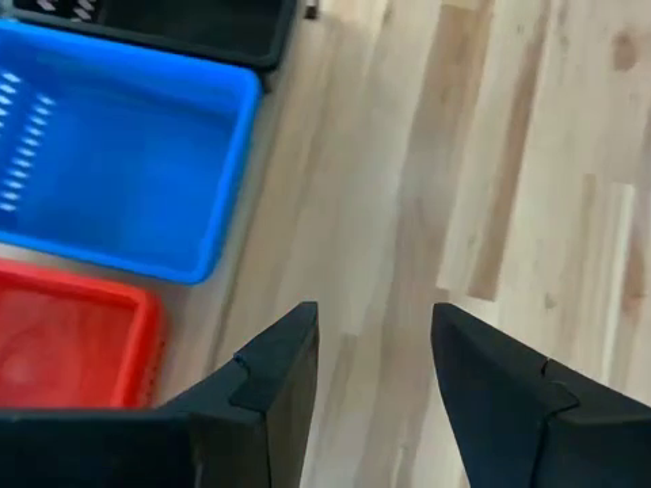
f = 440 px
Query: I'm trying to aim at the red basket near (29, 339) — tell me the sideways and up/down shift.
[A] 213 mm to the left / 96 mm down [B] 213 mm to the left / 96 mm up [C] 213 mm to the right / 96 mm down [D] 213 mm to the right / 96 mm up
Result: A
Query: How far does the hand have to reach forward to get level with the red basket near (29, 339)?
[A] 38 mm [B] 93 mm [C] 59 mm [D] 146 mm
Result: D
